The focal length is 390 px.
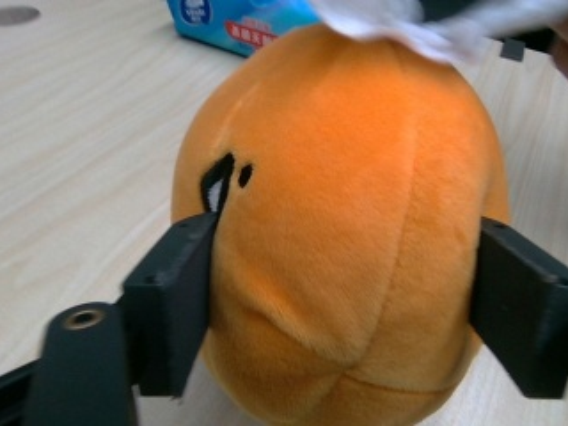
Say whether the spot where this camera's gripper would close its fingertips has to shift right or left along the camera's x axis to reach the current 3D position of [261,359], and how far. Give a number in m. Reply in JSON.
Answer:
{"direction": "left", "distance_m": 0.019}

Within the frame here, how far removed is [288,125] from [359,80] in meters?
0.017

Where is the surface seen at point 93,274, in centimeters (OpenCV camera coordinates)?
(-8.9, 2.9, 18.5)

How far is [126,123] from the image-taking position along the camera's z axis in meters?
0.265

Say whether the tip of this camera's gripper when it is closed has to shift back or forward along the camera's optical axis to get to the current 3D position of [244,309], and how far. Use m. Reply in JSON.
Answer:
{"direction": "back", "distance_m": 0.035}

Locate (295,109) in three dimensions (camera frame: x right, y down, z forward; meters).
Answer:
(0.002, -0.021, 0.078)

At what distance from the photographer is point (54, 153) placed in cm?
24.2

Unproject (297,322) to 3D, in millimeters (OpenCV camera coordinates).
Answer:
(3, 20, 72)

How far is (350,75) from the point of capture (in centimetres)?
7.8

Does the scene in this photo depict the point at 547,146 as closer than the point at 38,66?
Yes

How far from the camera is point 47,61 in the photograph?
31.8 centimetres

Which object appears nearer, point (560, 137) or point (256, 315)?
point (256, 315)

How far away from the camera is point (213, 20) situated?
0.321 m

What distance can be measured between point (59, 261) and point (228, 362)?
0.471ft

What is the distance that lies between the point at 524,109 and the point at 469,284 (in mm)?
284

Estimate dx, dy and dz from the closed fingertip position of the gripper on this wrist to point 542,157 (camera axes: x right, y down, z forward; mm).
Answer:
(164, -46, 144)

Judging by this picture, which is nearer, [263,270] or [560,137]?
[263,270]

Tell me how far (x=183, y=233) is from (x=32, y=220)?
0.539 feet

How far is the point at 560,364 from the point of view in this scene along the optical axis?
0.224 feet

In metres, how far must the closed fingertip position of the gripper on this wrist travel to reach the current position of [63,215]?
0.163

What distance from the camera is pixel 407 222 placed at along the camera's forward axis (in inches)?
2.76

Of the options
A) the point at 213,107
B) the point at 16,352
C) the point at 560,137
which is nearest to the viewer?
the point at 213,107

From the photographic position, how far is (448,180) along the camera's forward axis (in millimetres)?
72

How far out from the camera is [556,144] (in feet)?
0.880

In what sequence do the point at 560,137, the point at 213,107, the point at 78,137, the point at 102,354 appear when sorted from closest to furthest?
the point at 102,354, the point at 213,107, the point at 78,137, the point at 560,137

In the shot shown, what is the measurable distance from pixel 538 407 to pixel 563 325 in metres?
0.113

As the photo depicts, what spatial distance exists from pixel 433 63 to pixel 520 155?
21.9 centimetres
